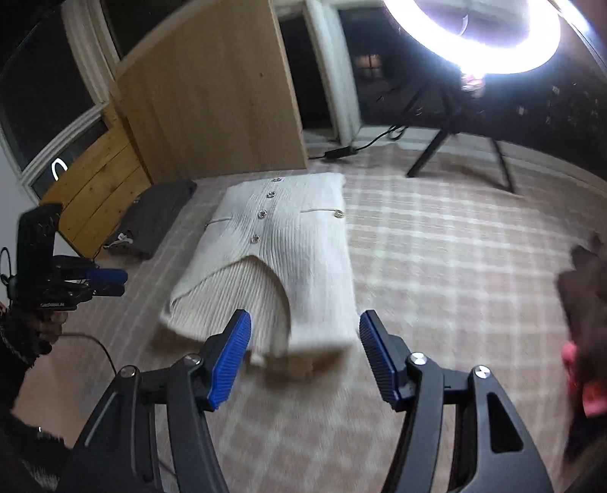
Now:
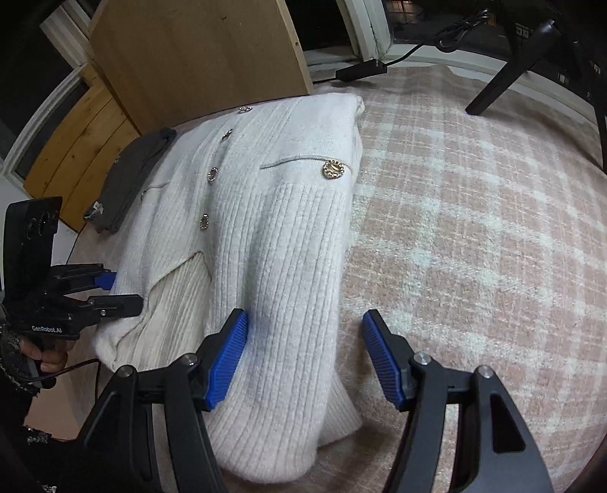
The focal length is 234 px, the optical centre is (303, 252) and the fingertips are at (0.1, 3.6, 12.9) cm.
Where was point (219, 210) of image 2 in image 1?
[281, 232]
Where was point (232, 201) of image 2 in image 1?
[287, 228]
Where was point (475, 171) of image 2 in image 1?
[408, 210]
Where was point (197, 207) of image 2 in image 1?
[250, 231]
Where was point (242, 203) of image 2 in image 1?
[295, 229]
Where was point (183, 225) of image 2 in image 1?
[239, 241]
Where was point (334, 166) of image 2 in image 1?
[336, 213]
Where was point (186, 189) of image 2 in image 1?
[242, 222]
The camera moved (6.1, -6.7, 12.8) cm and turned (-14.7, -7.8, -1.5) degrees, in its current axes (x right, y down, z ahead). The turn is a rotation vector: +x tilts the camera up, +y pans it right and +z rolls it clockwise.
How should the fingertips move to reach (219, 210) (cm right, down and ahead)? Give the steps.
Same point in image 1: (281, 232)
Lens distortion: small
Corrected for the turn = (281, 232) rotated by (14.7, 7.8, 1.5) degrees = (314, 169)
Disparity in x = 314 − 219 = 95 px
Pixels from centre = 314 − 303 = 11 px
Depth = (focal length × move right − pixels from centre × move ahead) ÷ disparity = (234 × 6.1 − 11 × 12.8) ÷ 95 = (1427.4 − 140.8) ÷ 95 = 1286.6 ÷ 95 = 13.5 cm
Right of the camera ≈ -5.2 cm
Down from the camera ≈ -2.6 cm
From the fingertips = (right, down, depth) − fingertips = (-5.2, -2.6, 13.5) − (0.1, 3.6, 12.9) = (-5.3, -6.2, 0.6) cm
Would closing now pinch that exact spot? no
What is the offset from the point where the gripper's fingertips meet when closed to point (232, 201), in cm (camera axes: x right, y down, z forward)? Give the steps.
Same point in image 1: (287, 228)
Lens distortion: small
Corrected for the turn = (287, 228) rotated by (14.7, 7.8, 1.5) degrees = (321, 164)
Disparity in x = 321 − 232 = 89 px
Pixels from centre = 321 − 303 = 18 px
Depth = (focal length × move right − pixels from centre × move ahead) ÷ disparity = (234 × 6.1 − 18 × 12.8) ÷ 89 = (1427.4 − 230.4) ÷ 89 = 1197 ÷ 89 = 13.4 cm
Right of the camera ≈ -4.3 cm
Down from the camera ≈ -3.0 cm
From the fingertips = (right, down, depth) − fingertips = (-4.3, -3.0, 13.4) − (0.1, 3.6, 12.9) = (-4.4, -6.6, 0.5) cm
Would closing now pinch that exact spot? no
